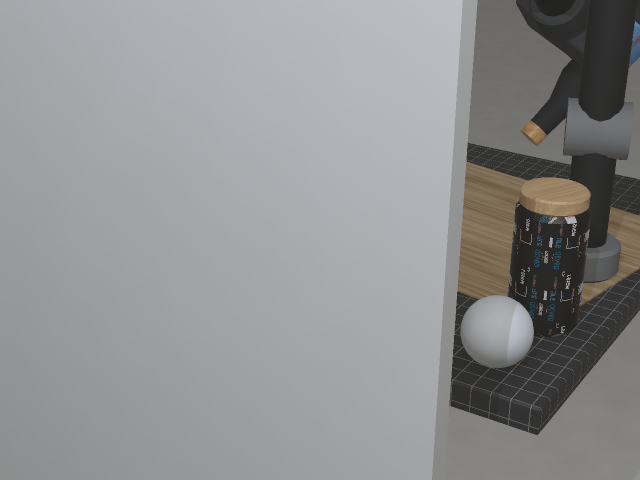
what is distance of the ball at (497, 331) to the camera The ball at (497, 331) sits 103.2 cm from the camera.
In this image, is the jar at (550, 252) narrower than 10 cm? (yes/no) yes
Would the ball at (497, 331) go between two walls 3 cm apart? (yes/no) no
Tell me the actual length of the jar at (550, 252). The estimated length of the jar at (550, 252) is 15.2 cm.
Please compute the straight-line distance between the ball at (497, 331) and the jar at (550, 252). The jar at (550, 252) lies at a distance from the ball at (497, 331) of about 10.0 cm.
